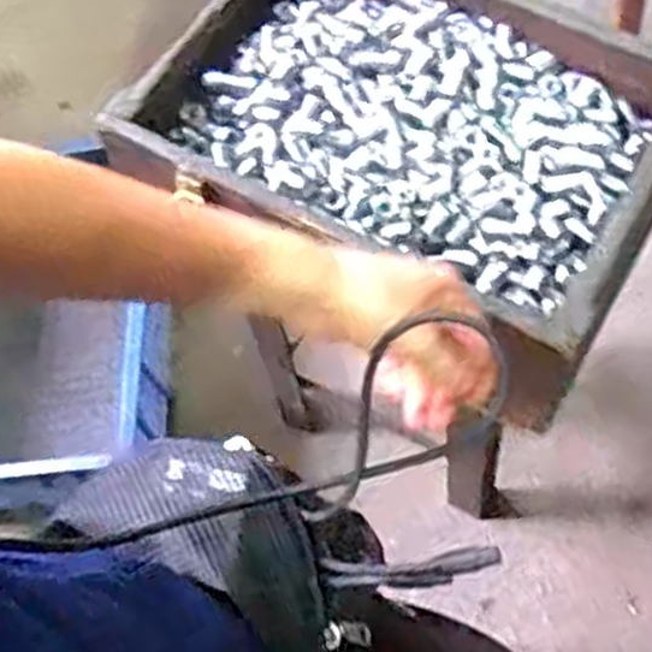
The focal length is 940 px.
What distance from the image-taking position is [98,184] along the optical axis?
406 mm

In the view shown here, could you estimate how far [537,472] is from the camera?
40.27 inches

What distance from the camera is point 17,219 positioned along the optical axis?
0.400m

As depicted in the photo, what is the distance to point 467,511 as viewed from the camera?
3.355 ft

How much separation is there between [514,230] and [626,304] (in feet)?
1.850

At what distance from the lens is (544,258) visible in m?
0.598

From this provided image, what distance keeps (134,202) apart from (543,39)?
0.383m

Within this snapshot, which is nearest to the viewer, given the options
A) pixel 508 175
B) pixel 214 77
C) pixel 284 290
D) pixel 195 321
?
pixel 284 290

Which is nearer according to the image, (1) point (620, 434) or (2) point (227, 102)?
(2) point (227, 102)

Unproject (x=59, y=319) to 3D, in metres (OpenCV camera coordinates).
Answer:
(-0.344, -0.009, 1.232)

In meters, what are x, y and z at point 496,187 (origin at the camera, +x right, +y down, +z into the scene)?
(0.111, -0.091, 0.607)

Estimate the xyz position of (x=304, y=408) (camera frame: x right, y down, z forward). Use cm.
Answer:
(-2.2, 8.6, 99.6)

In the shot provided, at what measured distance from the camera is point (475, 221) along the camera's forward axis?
0.600 m

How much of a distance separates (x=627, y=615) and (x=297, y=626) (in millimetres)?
599

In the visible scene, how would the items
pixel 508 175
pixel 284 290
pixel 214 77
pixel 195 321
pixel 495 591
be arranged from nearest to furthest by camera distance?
pixel 284 290
pixel 508 175
pixel 214 77
pixel 495 591
pixel 195 321

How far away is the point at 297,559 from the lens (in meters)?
0.498

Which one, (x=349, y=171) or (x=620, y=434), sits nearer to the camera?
(x=349, y=171)

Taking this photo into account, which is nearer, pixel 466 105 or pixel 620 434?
pixel 466 105

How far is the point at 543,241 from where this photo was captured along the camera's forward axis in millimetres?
599

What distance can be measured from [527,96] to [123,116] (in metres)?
0.276

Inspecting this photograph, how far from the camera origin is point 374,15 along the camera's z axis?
70.3 cm

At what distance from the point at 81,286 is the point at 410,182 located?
9.76 inches

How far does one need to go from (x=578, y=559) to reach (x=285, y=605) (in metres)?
0.595
